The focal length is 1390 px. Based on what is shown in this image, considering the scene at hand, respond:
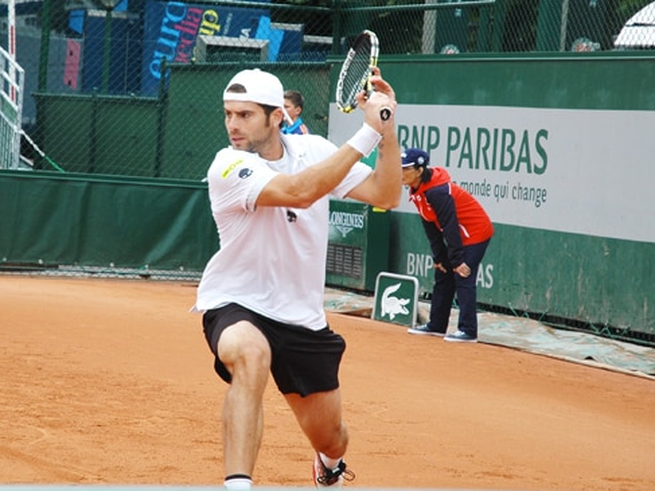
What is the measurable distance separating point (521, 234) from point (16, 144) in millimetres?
7645

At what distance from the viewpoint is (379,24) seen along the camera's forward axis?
1765cm

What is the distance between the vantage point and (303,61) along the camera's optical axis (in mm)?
19171

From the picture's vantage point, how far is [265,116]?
5.65 metres

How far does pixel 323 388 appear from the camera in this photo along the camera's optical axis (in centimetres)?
564

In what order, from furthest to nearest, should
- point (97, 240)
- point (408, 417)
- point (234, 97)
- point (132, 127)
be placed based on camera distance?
point (132, 127) > point (97, 240) > point (408, 417) > point (234, 97)

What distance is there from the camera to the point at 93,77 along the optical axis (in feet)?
82.9

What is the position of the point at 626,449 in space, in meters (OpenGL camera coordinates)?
(1.73, -1.18, -8.11)

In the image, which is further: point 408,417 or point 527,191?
point 527,191

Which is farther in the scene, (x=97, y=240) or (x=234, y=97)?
(x=97, y=240)

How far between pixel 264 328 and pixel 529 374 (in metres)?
6.06

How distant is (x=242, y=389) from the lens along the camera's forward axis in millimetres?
5153

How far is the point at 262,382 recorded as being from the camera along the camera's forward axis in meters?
5.21

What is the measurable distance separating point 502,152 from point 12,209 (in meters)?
5.73

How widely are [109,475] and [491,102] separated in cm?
890

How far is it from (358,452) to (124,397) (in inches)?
74.5

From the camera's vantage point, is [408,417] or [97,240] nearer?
[408,417]

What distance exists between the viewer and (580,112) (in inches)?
527

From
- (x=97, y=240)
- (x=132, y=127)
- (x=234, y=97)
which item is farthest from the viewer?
(x=132, y=127)

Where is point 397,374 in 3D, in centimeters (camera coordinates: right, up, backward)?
(53, -97, -1049)

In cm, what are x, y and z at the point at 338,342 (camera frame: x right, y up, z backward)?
(4, -40, -574)

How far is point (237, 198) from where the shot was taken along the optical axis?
17.7 ft

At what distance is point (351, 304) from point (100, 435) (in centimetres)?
784
